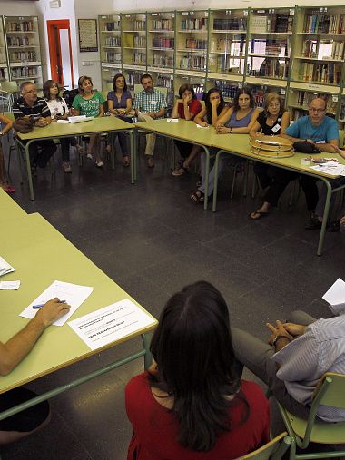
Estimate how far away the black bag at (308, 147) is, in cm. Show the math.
Opposite edges: (292, 146), (318, 148)
Real size ≈ 26.7 cm
Size in the image = √((318 - 292)² + (148 - 146)²) = 26 px
Focal length ≈ 410 px
Distance from the camera = focal length × real size / size in the image = 410 × 26.7 / 26 = 421.0 cm
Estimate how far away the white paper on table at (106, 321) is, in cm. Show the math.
Opposite edges: (79, 337), (144, 309)
Real size ≈ 31.1 cm
Size in the image = √((144 - 79)² + (337 - 309)²) = 71 px
Distance from the camera = focal length × real size / size in the image = 410 × 31.1 / 71 = 179.6 cm
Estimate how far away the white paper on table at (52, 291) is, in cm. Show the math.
Opposite edges: (19, 315), (93, 287)
Real size ≈ 38.0 cm
Size in the image = √((93 - 19)² + (315 - 287)²) = 79 px
Distance from the camera = focal length × real size / size in the image = 410 × 38.0 / 79 = 197.2 cm
